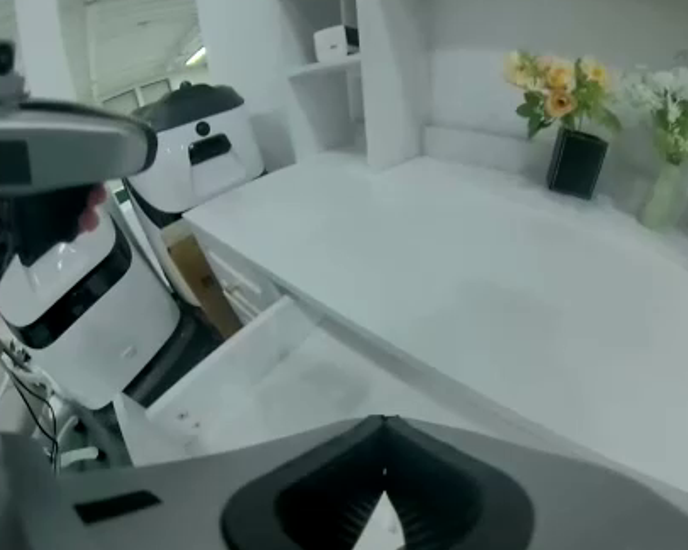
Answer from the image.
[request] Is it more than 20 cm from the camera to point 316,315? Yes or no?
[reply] Yes
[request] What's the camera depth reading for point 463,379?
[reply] About 17.1 cm
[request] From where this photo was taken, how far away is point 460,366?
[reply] About 18.1 cm
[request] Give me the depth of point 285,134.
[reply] About 113.3 cm
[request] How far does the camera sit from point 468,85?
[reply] About 51.4 cm
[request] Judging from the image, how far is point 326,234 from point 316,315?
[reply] About 12.7 cm
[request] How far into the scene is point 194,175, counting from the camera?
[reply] About 86.6 cm
